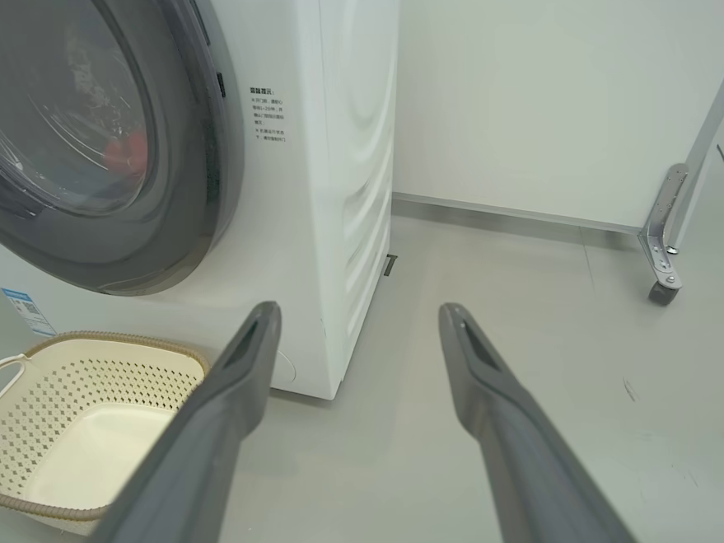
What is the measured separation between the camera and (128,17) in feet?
0.961

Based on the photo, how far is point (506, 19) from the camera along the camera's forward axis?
724 millimetres

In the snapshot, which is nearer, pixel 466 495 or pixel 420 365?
pixel 466 495

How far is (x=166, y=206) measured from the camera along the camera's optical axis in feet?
1.288

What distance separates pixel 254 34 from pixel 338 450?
0.501 meters

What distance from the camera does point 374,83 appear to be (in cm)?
52.2

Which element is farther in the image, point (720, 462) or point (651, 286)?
point (651, 286)

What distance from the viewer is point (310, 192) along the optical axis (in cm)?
38.1

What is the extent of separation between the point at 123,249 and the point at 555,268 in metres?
0.827

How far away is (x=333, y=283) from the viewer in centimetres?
49.7

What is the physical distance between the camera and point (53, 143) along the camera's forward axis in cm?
50.1

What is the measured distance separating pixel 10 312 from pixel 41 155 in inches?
17.90

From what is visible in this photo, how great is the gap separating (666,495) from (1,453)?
84.6cm

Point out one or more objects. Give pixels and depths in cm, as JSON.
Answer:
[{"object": "black castor", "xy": [663, 292], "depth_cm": 78.3}, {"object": "metal leg", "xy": [663, 220], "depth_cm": 85.9}]

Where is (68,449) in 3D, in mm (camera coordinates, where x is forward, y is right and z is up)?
(540, -417, -254)

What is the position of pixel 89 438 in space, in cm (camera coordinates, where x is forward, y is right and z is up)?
(55.3, -39.4, -24.2)

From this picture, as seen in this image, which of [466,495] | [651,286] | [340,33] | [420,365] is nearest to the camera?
[340,33]

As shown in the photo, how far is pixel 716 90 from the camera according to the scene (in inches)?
27.87
